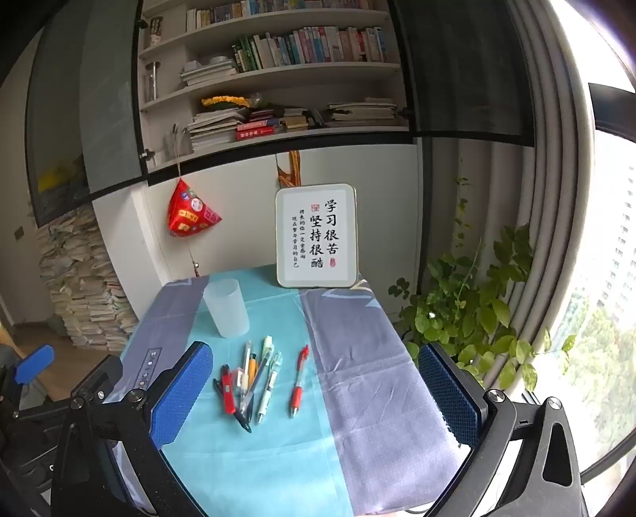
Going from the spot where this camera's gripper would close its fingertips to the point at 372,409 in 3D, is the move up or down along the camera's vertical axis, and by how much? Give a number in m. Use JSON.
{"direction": "down", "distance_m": 0.148}

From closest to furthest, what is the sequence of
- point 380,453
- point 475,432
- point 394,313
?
point 475,432, point 380,453, point 394,313

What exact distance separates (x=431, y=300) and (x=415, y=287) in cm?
52.5

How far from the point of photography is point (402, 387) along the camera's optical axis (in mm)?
309

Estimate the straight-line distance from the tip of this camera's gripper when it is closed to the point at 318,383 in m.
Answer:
0.244

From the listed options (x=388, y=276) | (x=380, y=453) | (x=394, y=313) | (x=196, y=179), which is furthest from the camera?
(x=394, y=313)

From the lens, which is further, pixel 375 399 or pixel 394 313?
pixel 394 313

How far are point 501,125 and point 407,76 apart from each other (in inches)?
18.07

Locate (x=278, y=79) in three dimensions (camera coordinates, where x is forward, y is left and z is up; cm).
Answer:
(72.2, 14.4, 74.0)

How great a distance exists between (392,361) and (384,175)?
2.249 feet

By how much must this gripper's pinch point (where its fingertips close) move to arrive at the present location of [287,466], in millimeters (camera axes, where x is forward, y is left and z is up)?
(94, 35, -196)

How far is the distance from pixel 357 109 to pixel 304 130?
0.783 ft

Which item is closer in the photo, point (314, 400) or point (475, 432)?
point (475, 432)

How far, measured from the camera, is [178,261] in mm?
869

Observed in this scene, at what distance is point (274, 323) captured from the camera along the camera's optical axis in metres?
0.474

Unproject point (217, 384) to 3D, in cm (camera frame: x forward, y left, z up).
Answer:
(33.6, 15.6, -17.9)

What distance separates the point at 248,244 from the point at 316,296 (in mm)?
451

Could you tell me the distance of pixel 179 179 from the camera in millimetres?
718

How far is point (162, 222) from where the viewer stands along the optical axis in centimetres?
78.6

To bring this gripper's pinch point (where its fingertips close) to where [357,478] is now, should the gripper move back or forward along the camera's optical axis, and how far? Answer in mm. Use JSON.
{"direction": "forward", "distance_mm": 73}

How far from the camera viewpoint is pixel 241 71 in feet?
2.260

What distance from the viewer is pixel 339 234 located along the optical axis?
54.5 centimetres

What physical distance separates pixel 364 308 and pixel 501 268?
0.394 meters

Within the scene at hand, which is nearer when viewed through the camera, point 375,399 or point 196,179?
point 375,399

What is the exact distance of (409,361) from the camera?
0.348m

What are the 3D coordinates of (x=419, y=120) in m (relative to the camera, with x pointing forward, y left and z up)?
(0.719, -0.380, 0.557)

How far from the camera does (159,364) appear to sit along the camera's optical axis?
380 mm
